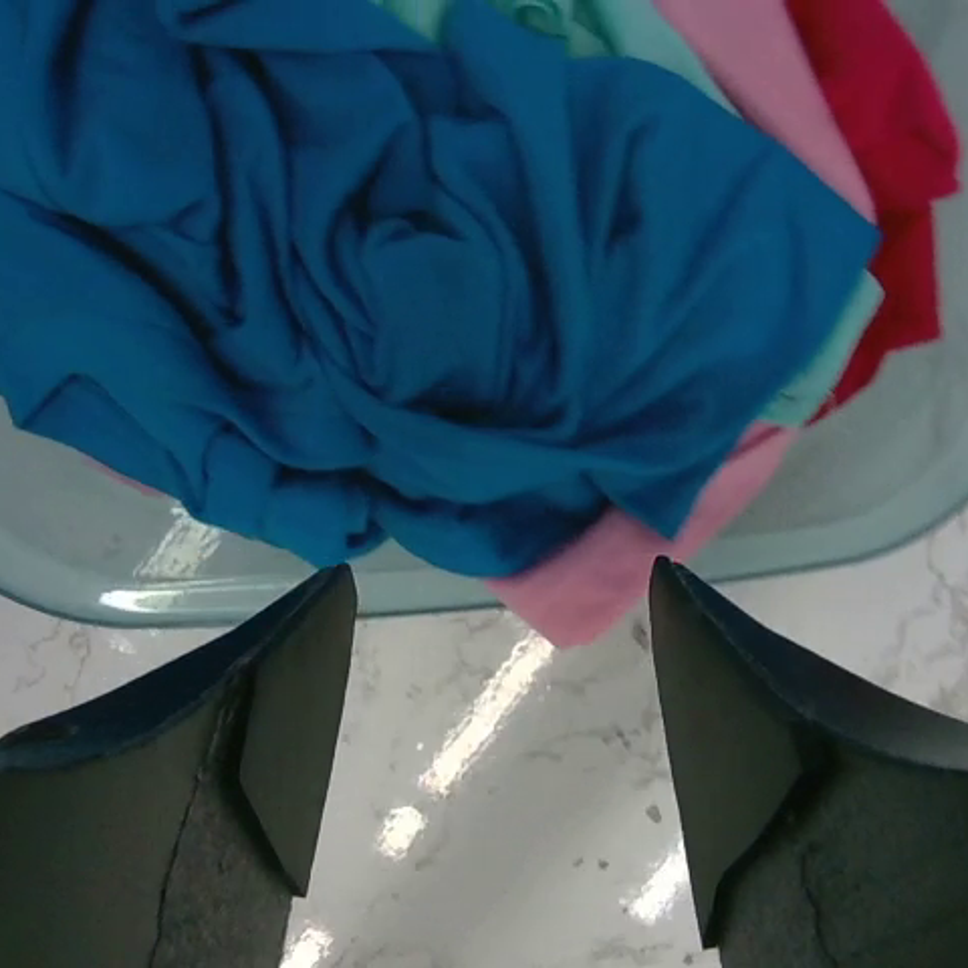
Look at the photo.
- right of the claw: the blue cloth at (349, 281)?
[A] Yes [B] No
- [B]
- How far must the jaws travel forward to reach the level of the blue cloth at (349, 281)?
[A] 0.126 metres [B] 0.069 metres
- [B]
